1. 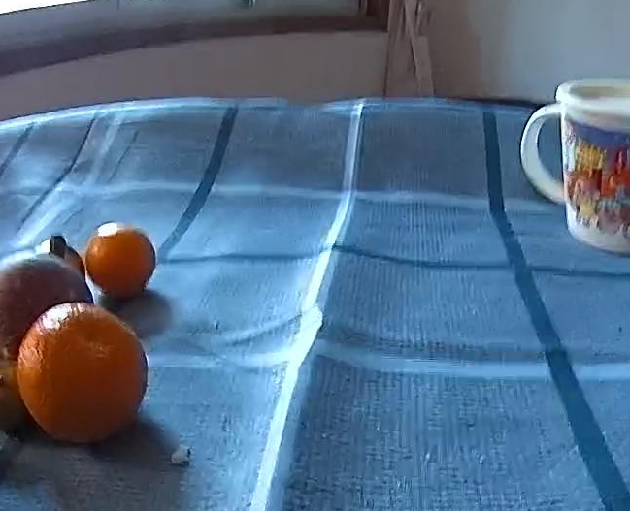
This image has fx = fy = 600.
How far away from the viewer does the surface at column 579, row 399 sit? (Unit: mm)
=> 197
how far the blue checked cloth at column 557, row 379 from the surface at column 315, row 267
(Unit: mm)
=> 136
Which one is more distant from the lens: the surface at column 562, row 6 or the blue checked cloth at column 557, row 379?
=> surface at column 562, row 6
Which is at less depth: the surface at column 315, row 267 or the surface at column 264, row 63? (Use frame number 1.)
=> surface at column 315, row 267
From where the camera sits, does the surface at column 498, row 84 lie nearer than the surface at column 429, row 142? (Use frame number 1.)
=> no
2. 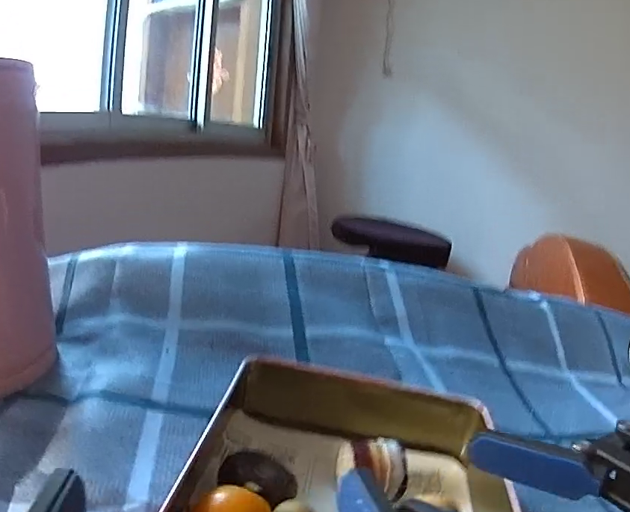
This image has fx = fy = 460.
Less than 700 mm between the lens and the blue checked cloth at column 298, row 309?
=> yes
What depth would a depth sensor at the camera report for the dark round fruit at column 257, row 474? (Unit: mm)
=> 188
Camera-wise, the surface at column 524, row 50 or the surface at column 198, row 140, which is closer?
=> surface at column 198, row 140
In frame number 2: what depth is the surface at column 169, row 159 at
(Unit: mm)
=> 1532
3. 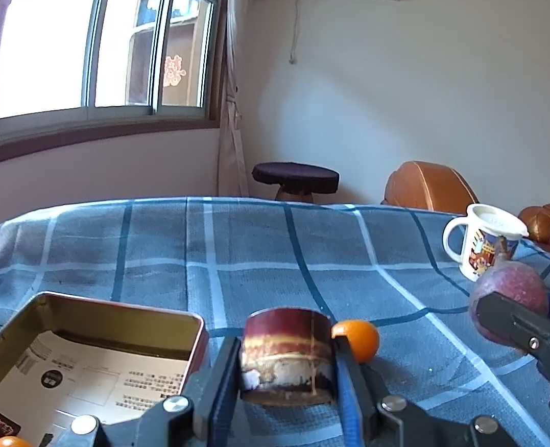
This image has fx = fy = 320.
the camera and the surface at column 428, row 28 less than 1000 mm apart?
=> no
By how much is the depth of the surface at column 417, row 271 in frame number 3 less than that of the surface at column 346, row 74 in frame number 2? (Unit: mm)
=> 2147
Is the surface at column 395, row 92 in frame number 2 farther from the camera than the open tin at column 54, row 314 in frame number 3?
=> yes
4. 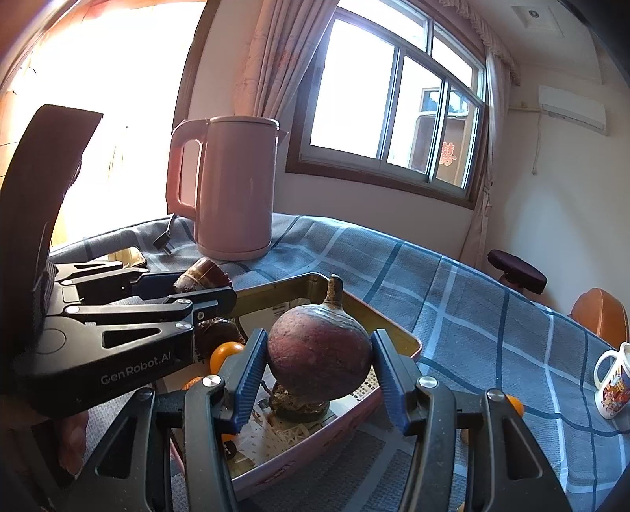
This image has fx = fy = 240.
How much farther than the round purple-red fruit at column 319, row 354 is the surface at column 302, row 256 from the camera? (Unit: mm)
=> 303
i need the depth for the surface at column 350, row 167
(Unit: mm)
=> 1229
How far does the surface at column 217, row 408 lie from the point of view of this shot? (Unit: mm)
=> 64
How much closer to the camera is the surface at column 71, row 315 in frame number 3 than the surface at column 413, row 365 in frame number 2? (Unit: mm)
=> 159
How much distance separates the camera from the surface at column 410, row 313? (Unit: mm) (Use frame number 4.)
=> 290
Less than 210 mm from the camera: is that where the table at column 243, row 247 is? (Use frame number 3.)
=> no
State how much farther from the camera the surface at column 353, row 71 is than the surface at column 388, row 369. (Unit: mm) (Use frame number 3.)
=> 1962
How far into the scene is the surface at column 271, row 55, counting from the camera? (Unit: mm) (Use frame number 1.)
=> 1904
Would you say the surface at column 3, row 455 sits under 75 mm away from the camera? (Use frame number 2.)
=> no
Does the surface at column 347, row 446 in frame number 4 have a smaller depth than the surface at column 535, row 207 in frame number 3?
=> yes
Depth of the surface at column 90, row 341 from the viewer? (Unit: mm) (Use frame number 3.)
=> 207
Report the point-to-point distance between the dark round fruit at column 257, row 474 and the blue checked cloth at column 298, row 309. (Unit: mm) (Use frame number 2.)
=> 212
